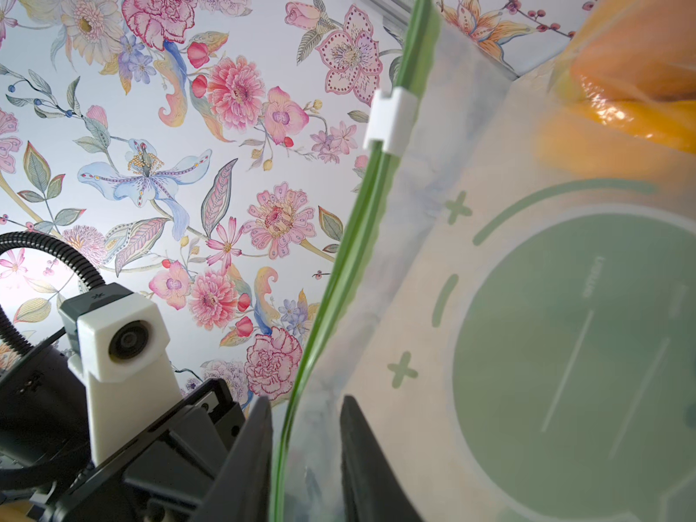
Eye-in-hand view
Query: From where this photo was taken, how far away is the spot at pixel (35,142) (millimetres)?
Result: 495 mm
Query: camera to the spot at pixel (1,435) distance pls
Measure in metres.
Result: 0.141 m
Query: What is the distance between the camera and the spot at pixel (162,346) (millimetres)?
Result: 139 mm
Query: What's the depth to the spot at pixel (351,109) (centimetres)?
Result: 61.4 cm
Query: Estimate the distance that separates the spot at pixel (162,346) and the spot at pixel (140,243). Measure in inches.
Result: 21.6 in
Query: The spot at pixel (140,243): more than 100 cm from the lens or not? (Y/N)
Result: N
